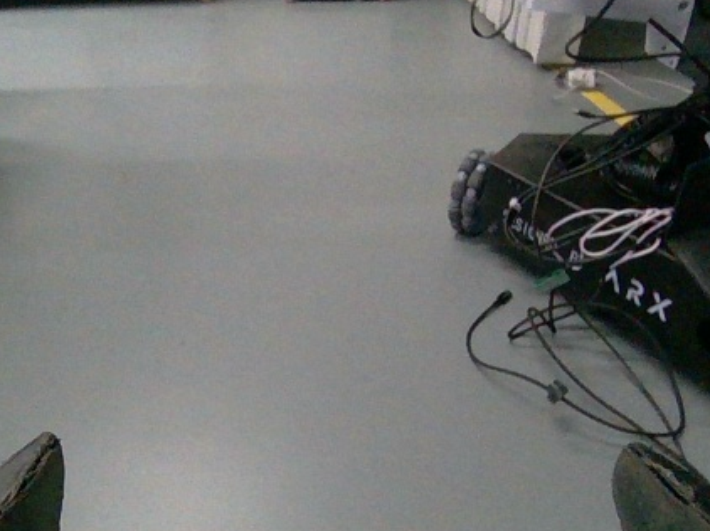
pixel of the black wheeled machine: (685, 288)
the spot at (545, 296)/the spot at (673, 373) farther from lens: the spot at (545, 296)
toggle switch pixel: not visible
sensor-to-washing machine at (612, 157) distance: no washing machine in view
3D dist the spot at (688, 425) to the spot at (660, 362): 4.8 inches
